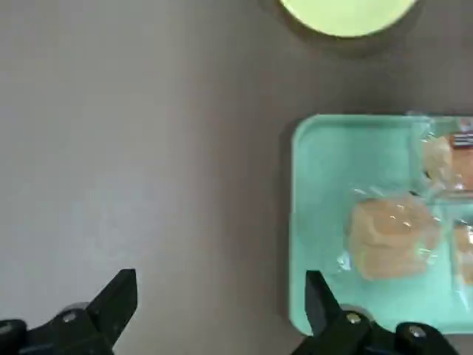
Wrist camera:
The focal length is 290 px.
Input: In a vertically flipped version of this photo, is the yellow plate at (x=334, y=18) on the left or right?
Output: right
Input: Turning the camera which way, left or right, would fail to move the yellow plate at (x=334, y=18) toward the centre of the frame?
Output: left
